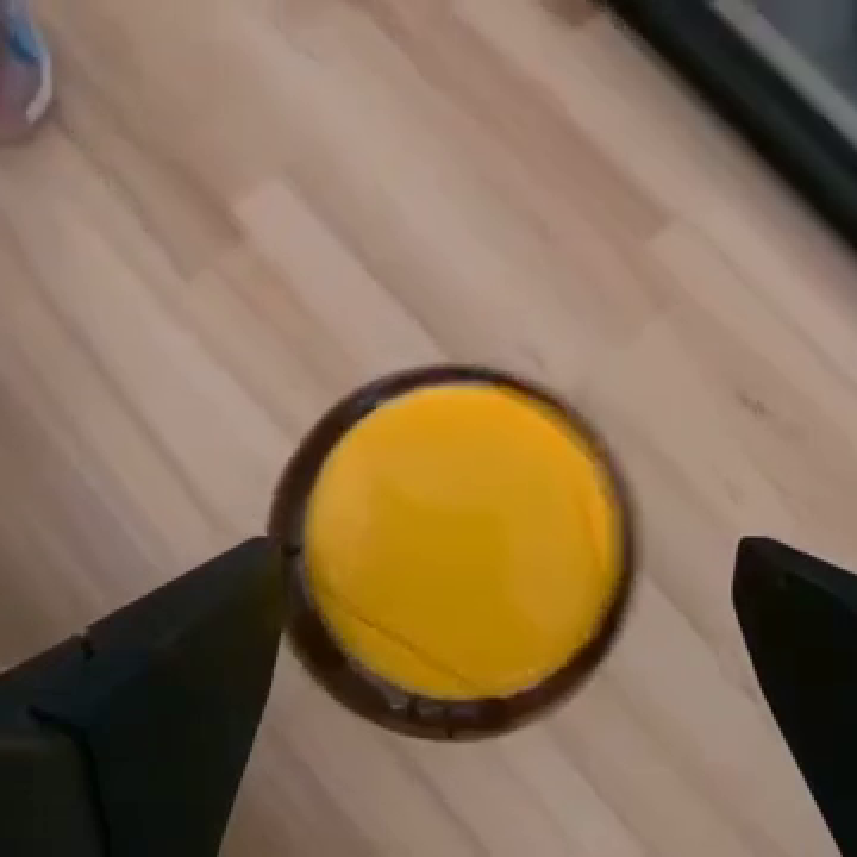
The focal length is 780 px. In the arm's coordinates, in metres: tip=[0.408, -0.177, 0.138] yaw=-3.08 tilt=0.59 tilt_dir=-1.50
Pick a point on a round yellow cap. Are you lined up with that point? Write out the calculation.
Round yellow cap: at (465, 510)
Where the gripper would land: (519, 571)
Offset right in the image: about -0.008 m
Offset up in the image: about 0.009 m
Image right, in the arm's axes = (cos(yaw), sin(yaw)) = (cos(-3.08), sin(-3.08)) = (-0.998, -0.062)
Image up, in the arm's axes = (-sin(yaw), cos(yaw)) = (0.062, -0.998)
Move = offset right * image right + offset up * image up = -0.008 * (-0.998, -0.062) + 0.009 * (0.062, -0.998) = (0.009, -0.008) m
Goal = tip + move = (0.408, -0.177) + (0.009, -0.008) = (0.417, -0.185) m
Distance to move = sqrt(0.009^2 + (-0.008)^2) = 0.012 m
Lined up (within 0.02 m)? 0.012 < 0.02, so yes
